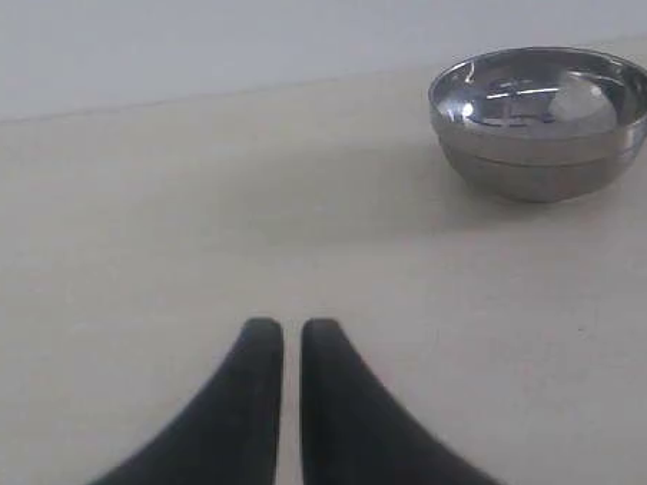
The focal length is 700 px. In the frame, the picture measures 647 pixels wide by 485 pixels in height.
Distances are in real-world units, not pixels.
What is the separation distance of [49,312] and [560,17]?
51.9 centimetres

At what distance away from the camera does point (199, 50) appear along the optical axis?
0.658m

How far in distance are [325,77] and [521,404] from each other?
43.0 centimetres

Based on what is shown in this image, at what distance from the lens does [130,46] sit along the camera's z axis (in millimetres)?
652

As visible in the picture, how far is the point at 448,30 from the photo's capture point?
0.663 metres

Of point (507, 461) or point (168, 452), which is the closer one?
point (168, 452)

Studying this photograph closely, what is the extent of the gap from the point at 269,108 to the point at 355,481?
1.988 feet

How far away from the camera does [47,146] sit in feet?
2.150

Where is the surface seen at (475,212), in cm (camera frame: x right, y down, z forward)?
(10.0, -2.0, 46.6)

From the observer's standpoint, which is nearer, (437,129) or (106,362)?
(106,362)

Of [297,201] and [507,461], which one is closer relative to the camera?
[507,461]

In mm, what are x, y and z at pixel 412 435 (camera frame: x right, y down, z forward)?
(10, 21, 80)

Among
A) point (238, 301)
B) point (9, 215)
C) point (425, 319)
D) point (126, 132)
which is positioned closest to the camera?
point (425, 319)

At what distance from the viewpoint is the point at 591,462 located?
308 millimetres

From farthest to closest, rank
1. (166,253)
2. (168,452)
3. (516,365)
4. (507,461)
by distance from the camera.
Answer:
(166,253), (516,365), (507,461), (168,452)

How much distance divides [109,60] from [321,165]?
25.5 centimetres

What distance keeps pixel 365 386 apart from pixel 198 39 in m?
0.610

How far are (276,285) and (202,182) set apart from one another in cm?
15.8

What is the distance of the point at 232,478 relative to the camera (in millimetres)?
69

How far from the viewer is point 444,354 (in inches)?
14.52

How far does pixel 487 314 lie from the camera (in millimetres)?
388

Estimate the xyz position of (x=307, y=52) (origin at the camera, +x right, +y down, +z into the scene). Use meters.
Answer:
(-0.016, -0.183, 0.667)

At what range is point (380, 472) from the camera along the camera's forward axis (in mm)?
70
